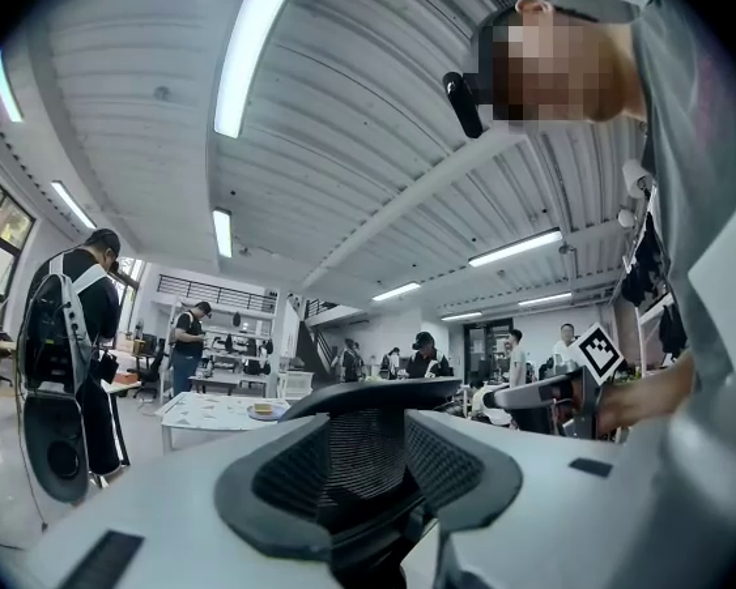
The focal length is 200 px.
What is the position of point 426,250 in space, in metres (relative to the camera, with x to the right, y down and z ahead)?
(0.939, -0.719, 3.079)

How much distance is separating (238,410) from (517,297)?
5.539m

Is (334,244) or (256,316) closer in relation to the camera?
(334,244)

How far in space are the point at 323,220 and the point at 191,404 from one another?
2.420 meters

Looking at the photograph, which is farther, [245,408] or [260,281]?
[260,281]

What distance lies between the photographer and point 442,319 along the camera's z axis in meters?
5.293

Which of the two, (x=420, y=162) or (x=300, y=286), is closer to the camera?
(x=420, y=162)

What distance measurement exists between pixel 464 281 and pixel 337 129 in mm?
3663

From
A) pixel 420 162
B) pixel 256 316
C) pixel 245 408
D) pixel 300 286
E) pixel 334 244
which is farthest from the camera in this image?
pixel 300 286

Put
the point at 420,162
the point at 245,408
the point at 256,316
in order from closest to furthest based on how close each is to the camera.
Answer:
the point at 245,408, the point at 420,162, the point at 256,316

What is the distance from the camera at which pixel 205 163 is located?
127.9 cm

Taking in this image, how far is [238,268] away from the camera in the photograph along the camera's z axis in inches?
155.07

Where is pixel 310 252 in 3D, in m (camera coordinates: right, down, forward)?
(-1.015, -0.752, 3.399)

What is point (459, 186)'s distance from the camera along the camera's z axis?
6.031 feet

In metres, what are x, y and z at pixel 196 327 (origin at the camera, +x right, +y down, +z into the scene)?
(-2.478, 0.432, 2.281)

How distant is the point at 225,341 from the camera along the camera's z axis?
3038mm

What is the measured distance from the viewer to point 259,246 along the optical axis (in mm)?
3157

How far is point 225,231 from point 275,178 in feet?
3.062

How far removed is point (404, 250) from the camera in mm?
3136

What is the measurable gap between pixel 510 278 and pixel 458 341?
2348 millimetres

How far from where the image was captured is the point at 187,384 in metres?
1.967

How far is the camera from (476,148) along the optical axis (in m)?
1.319

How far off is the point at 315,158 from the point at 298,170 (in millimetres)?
239
